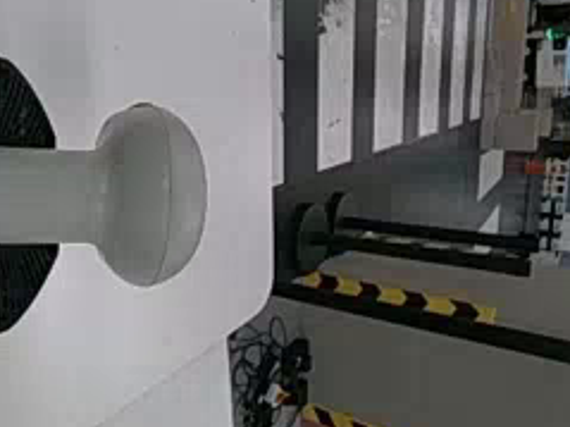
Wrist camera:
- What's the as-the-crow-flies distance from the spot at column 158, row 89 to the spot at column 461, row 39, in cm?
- 484.7 cm.
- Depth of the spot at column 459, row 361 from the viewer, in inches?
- 84.3 in.
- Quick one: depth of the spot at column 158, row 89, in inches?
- 15.1 in.
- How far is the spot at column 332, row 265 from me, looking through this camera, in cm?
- 252.7 cm.
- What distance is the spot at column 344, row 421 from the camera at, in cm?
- 241.5 cm.
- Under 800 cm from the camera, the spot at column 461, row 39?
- Yes.
